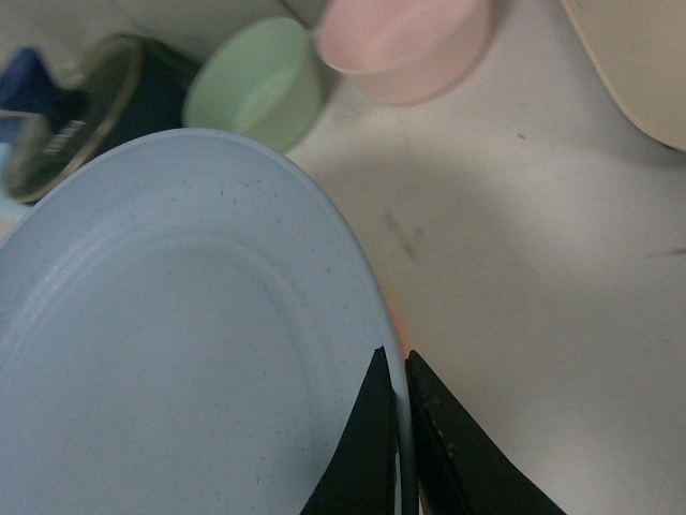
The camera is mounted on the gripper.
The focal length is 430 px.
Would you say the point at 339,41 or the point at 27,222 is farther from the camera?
The point at 339,41
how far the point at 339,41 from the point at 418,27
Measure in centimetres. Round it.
About 6 cm
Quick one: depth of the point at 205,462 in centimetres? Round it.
About 13 cm
